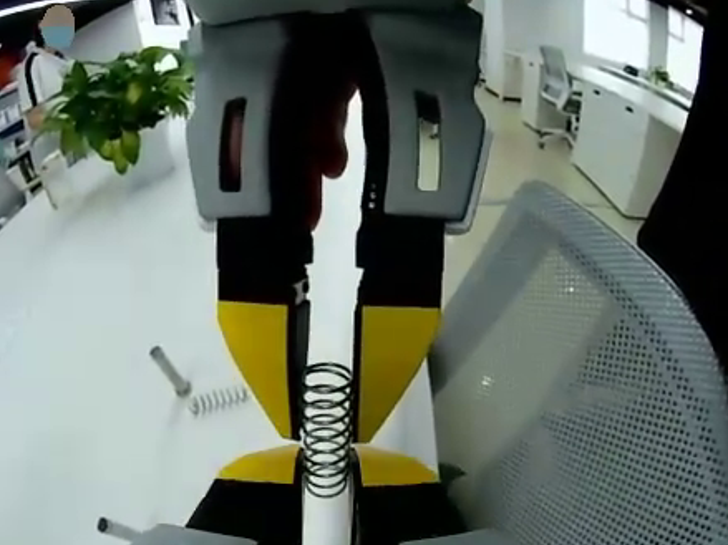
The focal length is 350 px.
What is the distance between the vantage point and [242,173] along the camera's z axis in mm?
85

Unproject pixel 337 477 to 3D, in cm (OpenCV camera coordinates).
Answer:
(-0.8, 7.2, 10.8)

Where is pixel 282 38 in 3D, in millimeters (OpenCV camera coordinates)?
(-20, -63, 78)

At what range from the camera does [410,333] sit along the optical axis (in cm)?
8.9

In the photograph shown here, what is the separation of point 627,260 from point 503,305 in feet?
0.362

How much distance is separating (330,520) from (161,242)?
17.60 inches

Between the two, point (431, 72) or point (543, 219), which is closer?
point (431, 72)

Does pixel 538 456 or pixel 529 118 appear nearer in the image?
pixel 538 456

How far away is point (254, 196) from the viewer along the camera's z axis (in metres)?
0.086

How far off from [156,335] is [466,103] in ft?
1.198

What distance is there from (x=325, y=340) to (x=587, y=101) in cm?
270.7

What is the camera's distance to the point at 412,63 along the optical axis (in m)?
0.080

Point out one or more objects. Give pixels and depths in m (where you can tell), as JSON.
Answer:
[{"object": "spring", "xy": [329, 431], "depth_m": 0.113}, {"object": "white mesh chair", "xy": [591, 421]}, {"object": "pin", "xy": [169, 368], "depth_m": 0.251}]

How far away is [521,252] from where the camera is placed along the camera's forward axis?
23.3cm

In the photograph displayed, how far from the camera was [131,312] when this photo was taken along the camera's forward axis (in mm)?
353

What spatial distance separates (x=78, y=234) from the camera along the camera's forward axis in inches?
20.69

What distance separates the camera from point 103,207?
0.601m

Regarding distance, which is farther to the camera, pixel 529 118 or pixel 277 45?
pixel 529 118
